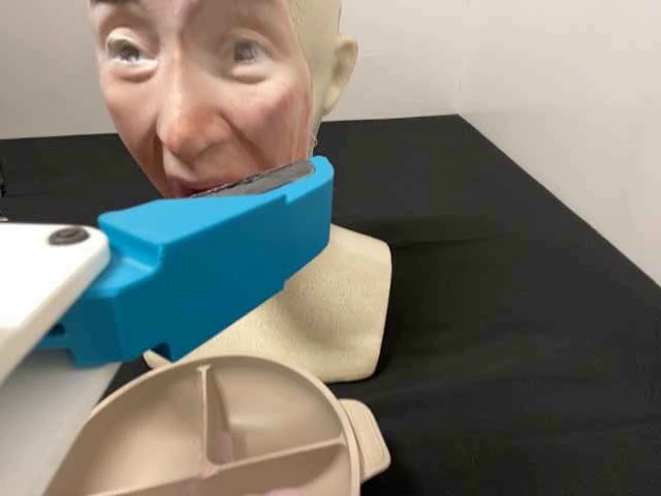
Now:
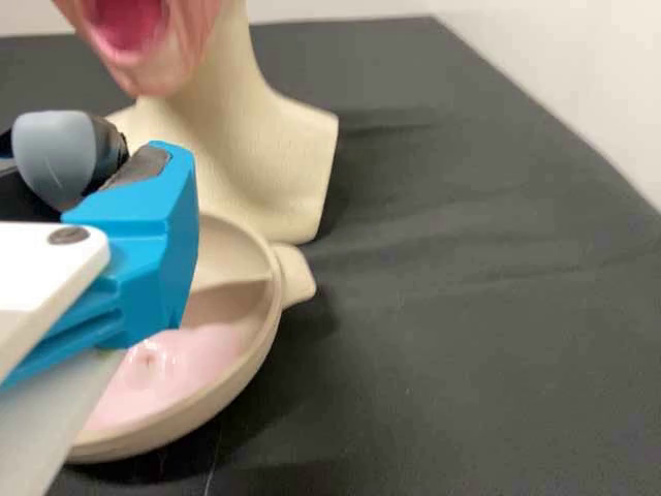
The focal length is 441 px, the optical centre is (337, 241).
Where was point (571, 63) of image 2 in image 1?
[613, 184]
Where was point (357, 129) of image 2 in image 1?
[402, 243]
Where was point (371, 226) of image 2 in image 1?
[429, 361]
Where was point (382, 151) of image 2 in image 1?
[429, 268]
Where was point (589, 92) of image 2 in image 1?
[635, 215]
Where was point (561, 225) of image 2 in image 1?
[627, 365]
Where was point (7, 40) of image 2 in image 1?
[61, 142]
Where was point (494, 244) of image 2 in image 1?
[561, 387]
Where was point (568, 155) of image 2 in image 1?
[620, 278]
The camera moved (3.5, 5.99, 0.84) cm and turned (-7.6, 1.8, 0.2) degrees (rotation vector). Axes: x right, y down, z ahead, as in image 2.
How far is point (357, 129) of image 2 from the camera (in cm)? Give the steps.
Match in image 1: (402, 243)
Lens distortion: small
Without the rotation = (402, 243) rotated by (7.6, -1.8, -0.2) degrees = (388, 184)
Shift in y = 184 - 129 = 55 px
Pixels from centre = 184 - 241 = -57 px
Depth = (focal length * move down - pixels from centre * move ahead) / shift = (441 * 5.99 - (-57) * 0.84) / 55 = (2641.59 - (-47.88)) / 55 = 2689.47 / 55 = 48.9 cm
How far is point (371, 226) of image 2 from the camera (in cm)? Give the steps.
Match in image 1: (429, 361)
Lens distortion: small
Without the rotation = (429, 361) rotated by (7.6, -1.8, -0.2) degrees = (413, 299)
Shift in y = 299 - 226 = 73 px
Pixels from centre = 299 - 241 = 58 px
Depth = (focal length * move down - pixels from centre * move ahead) / shift = (441 * 5.99 - 58 * 0.84) / 73 = (2641.59 - 48.72) / 73 = 2592.87 / 73 = 35.5 cm
